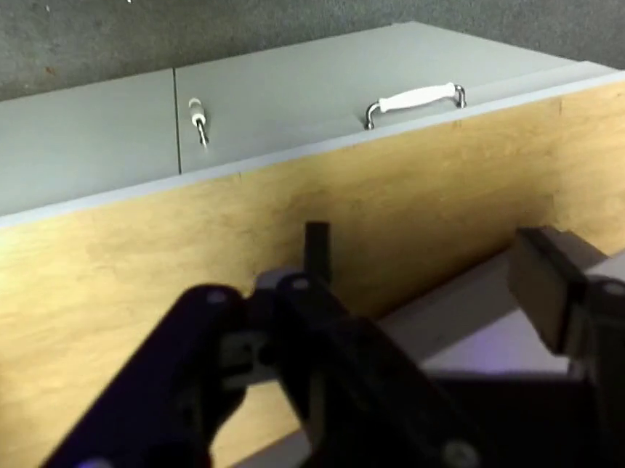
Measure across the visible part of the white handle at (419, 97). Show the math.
Actual size ≈ 10.3 cm
Edges: (378, 106), (456, 89)
Size in pixels = √((456 − 378)² + (106 − 89)²) = 80 px
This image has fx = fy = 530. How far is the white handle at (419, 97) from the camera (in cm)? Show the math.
Depth = focal length × actual size ÷ size in pixels = 530 × 10.3 ÷ 80 = 68.2 cm
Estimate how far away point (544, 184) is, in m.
0.642
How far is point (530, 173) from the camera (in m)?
0.629
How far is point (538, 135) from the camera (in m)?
0.610
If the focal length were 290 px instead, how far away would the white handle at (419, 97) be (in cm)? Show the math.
Depth = focal length × actual size ÷ size in pixels = 290 × 10.3 ÷ 80 = 37.3 cm
